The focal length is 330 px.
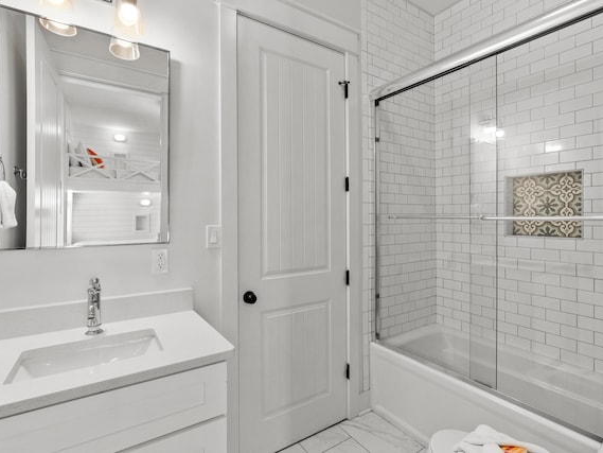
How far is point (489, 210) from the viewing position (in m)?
1.97

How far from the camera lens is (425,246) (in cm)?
238

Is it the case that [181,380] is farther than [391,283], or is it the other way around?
[391,283]

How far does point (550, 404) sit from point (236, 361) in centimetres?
157

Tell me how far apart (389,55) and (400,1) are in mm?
489

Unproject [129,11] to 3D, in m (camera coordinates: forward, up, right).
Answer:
(1.32, 0.86, -0.69)

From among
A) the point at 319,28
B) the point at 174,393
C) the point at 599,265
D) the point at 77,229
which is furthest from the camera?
the point at 319,28

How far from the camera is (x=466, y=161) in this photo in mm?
2090

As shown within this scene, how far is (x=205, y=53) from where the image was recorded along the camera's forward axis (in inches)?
64.9

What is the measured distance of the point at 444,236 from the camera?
231 cm

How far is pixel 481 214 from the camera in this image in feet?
6.66

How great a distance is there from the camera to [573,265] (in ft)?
5.98

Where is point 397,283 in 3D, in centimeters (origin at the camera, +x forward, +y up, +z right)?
(236, -41, 69)

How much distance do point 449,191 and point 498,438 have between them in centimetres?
143

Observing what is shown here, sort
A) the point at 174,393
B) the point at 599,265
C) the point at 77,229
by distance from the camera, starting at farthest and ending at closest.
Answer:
the point at 599,265, the point at 77,229, the point at 174,393

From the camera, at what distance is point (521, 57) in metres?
1.88

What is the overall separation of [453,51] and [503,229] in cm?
158

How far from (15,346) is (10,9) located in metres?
1.22

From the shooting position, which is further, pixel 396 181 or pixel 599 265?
pixel 396 181

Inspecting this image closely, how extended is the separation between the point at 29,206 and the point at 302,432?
1.82 m

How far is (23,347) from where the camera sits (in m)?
1.14

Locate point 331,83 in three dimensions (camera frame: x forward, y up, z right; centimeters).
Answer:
(210, 91, 19)

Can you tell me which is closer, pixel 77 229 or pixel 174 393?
pixel 174 393
